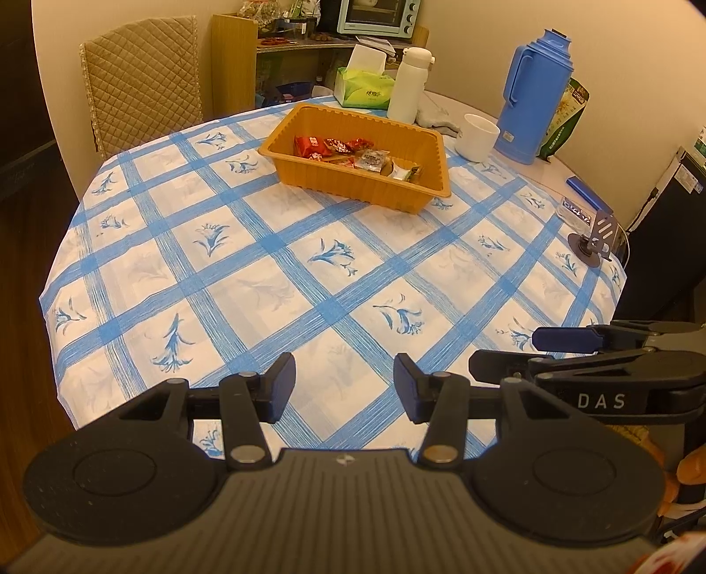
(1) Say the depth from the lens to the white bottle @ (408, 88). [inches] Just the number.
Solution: 25.0
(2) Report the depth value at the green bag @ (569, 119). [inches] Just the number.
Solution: 25.1
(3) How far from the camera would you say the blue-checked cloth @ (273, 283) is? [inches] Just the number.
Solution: 14.7
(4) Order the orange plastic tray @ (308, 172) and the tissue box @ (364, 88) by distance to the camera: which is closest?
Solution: orange plastic tray
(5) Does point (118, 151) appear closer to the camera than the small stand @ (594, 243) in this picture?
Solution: No
